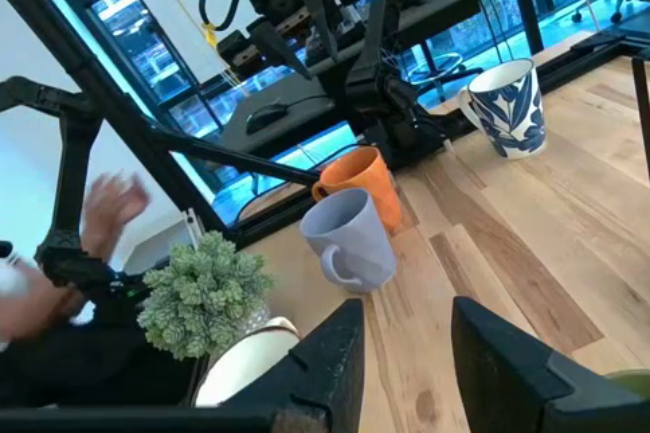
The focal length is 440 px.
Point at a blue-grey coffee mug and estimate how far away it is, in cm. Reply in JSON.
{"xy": [501, 97], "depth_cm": 53.1}
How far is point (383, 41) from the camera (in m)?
0.637
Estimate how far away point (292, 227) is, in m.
0.739
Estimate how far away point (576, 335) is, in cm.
34.9
